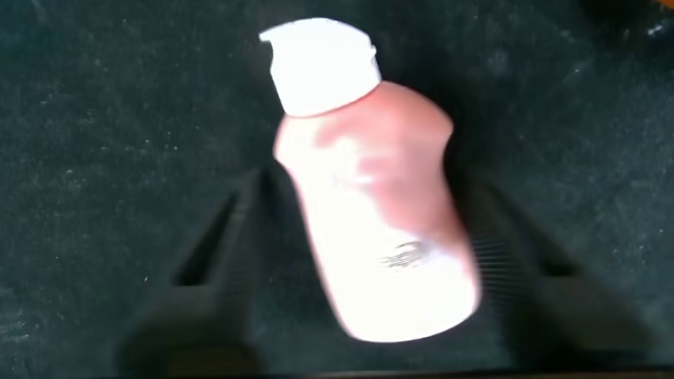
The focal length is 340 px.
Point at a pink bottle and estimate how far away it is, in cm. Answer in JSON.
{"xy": [363, 136], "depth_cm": 8.5}
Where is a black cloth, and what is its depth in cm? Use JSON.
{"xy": [141, 108], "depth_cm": 10.6}
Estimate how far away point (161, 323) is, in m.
0.070
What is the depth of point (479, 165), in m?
0.127
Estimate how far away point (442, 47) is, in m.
0.105
